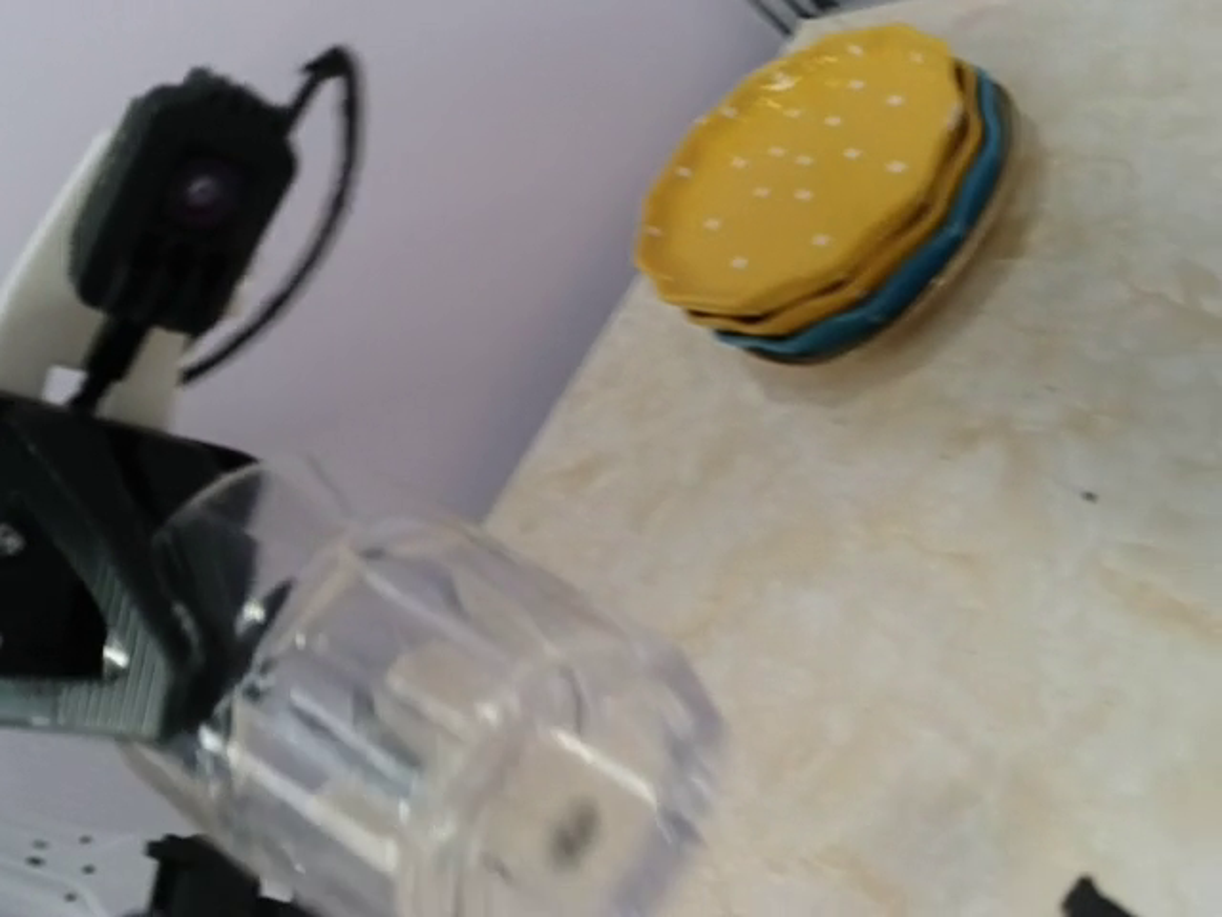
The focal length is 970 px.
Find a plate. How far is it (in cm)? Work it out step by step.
Location: (821, 153)
Edges: (659, 291), (948, 51)
Size in the image = √((948 − 659)² + (291 − 51)²) = 376 px
Real size ≈ 19.3 cm
Distance from the camera = focal length × real size / size in the image = 970 × 19.3 / 376 = 49.8 cm
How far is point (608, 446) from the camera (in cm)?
64.8
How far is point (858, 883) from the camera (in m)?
0.34
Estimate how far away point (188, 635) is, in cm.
14.7
